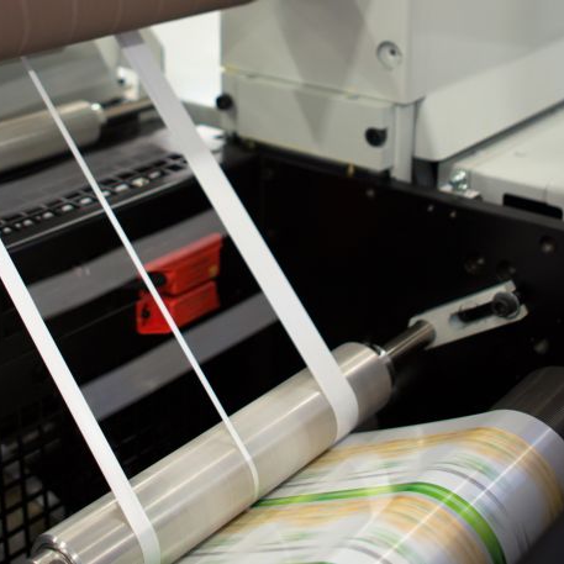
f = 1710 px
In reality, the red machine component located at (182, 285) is 0.09 meters wide.
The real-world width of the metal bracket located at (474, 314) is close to 0.04 meters.
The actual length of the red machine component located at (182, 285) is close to 0.14 meters.
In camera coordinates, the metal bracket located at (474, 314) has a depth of 1.74 meters.
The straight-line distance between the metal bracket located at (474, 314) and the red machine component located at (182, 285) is 0.31 meters.
